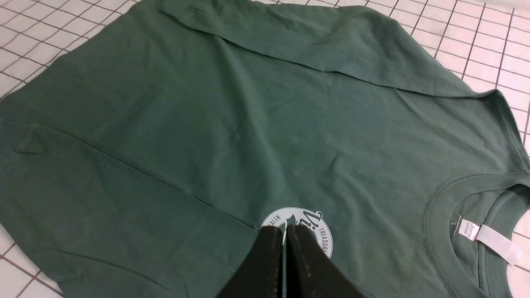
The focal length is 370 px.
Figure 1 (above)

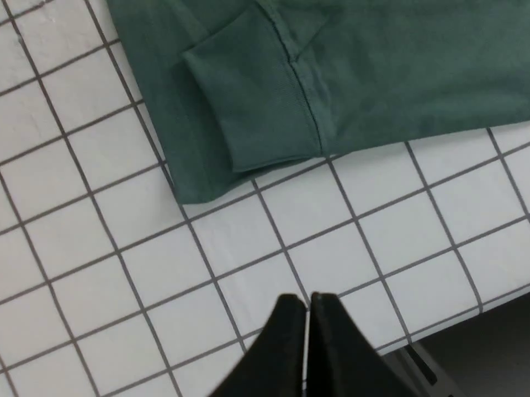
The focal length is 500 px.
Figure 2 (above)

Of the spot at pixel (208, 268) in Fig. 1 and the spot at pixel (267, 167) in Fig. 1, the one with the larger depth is the spot at pixel (267, 167) in Fig. 1.
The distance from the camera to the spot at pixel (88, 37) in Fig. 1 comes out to 64.1 cm.
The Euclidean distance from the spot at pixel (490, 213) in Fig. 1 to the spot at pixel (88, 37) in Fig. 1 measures 65.9 cm.
